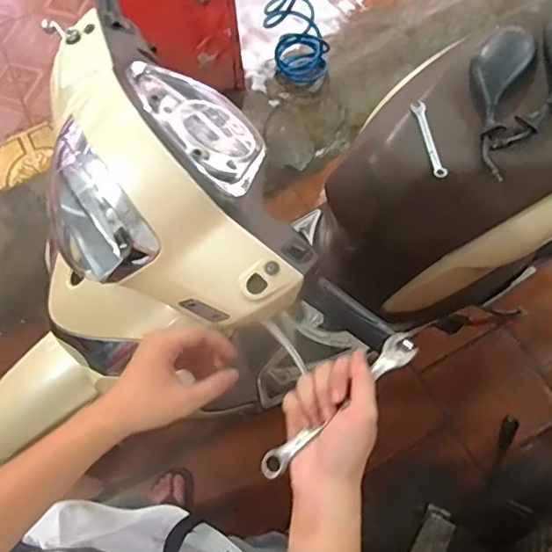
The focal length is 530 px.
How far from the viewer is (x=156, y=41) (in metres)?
1.50

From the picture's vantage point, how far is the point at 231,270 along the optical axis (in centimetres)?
53.3

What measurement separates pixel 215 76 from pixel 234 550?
1.47 meters

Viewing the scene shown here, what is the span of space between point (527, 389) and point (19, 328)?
4.954ft

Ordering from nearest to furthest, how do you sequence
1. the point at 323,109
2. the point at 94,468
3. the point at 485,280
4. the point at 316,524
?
the point at 316,524, the point at 485,280, the point at 94,468, the point at 323,109

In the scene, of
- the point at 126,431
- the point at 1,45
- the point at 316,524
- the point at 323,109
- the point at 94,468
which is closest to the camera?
the point at 316,524

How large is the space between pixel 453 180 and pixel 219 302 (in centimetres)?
52.5

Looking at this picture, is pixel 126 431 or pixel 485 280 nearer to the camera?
pixel 126 431

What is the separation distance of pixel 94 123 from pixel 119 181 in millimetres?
69

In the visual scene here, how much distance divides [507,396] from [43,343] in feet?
4.02

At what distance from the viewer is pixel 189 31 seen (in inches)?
59.99

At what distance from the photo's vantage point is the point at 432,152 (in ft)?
2.84

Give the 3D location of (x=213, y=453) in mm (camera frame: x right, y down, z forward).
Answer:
(-185, 524, 1563)

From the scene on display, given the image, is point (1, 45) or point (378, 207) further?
point (1, 45)

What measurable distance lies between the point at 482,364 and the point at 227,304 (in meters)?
1.21

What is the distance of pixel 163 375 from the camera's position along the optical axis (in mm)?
496

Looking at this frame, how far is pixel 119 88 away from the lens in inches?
22.33

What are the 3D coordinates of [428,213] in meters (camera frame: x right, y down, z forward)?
(0.271, -0.112, 0.943)

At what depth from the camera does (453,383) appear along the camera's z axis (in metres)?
1.51

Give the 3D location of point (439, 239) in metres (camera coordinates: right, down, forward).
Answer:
(0.306, -0.068, 0.995)

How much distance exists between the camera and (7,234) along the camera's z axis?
162.7 cm

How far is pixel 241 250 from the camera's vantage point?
52.9 centimetres

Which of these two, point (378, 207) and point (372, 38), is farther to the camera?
point (372, 38)
